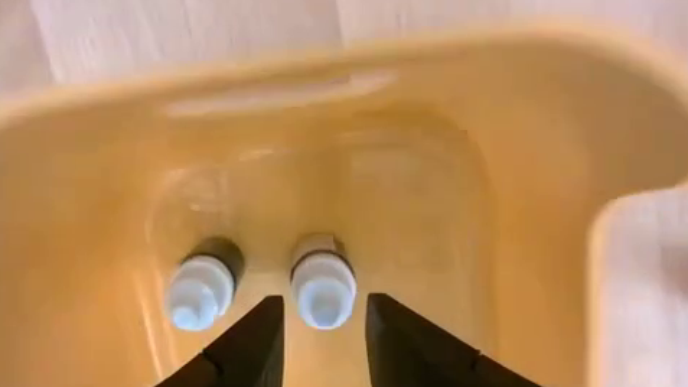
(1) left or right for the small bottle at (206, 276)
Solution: Left.
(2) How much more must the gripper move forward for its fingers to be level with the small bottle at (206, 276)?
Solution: 1.6 cm.
